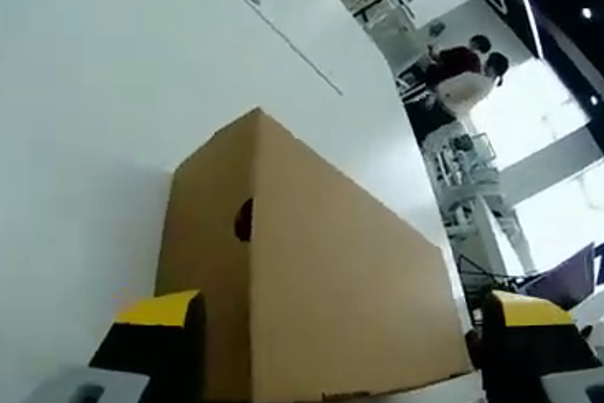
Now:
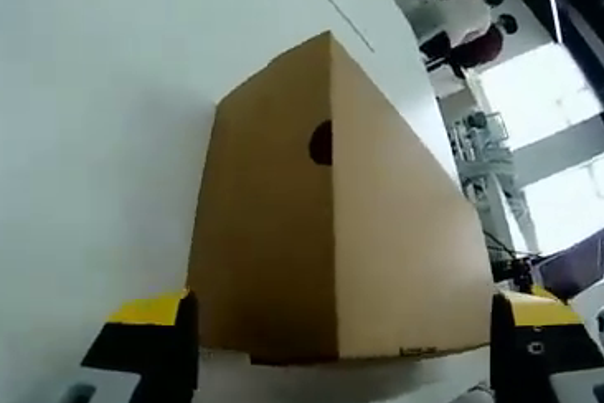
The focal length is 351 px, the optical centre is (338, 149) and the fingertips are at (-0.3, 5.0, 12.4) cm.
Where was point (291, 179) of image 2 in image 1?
[219, 252]
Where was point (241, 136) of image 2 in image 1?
[187, 210]
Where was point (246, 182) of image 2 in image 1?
[189, 251]
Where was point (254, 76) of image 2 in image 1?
[199, 150]
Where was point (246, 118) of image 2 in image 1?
[191, 190]
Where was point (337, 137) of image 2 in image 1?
[258, 215]
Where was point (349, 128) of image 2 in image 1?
[272, 203]
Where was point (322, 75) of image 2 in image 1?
[248, 154]
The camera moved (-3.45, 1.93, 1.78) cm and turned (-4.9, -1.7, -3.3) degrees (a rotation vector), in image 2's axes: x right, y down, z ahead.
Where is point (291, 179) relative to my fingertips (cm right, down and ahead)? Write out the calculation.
Same point in image 1: (219, 252)
Lens distortion: too large to triangulate
Estimated depth: about 14.3 cm
Right of the camera = (x - centre x) * depth / focal length = (291 - 338) * 14.3 / 351 = -1.9 cm
Down from the camera = (y - centre y) * depth / focal length = (179 - 149) * 14.3 / 351 = 1.2 cm
From the fingertips = (right, down, depth) - fingertips = (-1.9, 1.2, 14.3) - (-0.3, 5.0, 12.4) = (-1.6, -3.8, 1.9) cm
Would closing now pinch that exact spot? no
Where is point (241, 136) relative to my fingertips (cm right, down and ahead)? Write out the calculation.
Same point in image 1: (187, 210)
Lens distortion: too large to triangulate
Estimated depth: about 18.5 cm
Right of the camera = (x - centre x) * depth / focal length = (241 - 338) * 18.5 / 351 = -5.1 cm
Down from the camera = (y - centre y) * depth / focal length = (136 - 149) * 18.5 / 351 = -0.7 cm
From the fingertips = (right, down, depth) - fingertips = (-5.1, -0.7, 18.5) - (-0.3, 5.0, 12.4) = (-4.8, -5.7, 6.1) cm
Would closing now pinch that exact spot? no
